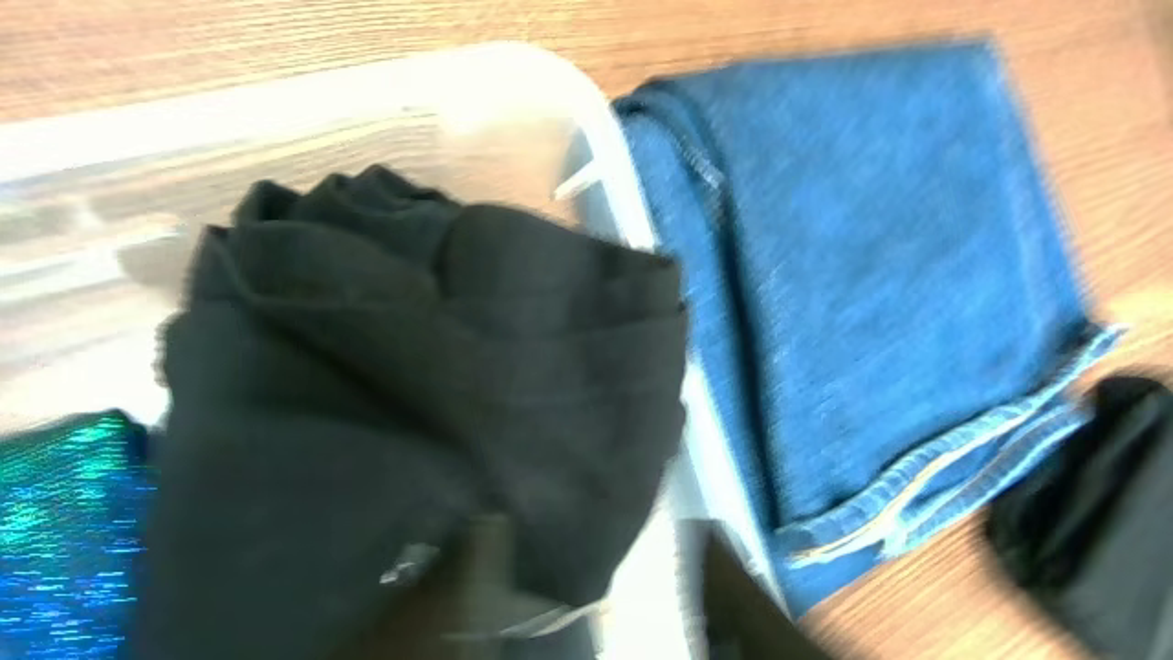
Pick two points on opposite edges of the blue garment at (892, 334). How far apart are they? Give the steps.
Physical size ≈ 25.7 cm
Endpoints: (770, 60), (971, 510)
Size in the image = √((971 - 770)² + (510 - 60)²) = 493 px
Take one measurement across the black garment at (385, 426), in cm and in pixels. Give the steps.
Physical size ≈ 12.1 cm
Endpoints: (172, 403), (668, 457)
Size in the image = √((668 - 172)² + (457 - 403)²) = 499 px
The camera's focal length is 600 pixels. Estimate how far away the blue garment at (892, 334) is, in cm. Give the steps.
Distance from the camera = focal length · physical size / size in the image = 600 · 25.7 / 493 = 31.3 cm
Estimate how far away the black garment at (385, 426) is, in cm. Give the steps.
Distance from the camera = focal length · physical size / size in the image = 600 · 12.1 / 499 = 14.5 cm
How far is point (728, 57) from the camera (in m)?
0.33
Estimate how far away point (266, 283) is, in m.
0.14
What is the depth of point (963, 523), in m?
0.37
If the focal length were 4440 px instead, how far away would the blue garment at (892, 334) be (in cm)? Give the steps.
Distance from the camera = focal length · physical size / size in the image = 4440 · 25.7 / 493 = 231.5 cm
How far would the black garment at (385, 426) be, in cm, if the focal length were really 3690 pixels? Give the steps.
Distance from the camera = focal length · physical size / size in the image = 3690 · 12.1 / 499 = 89.5 cm
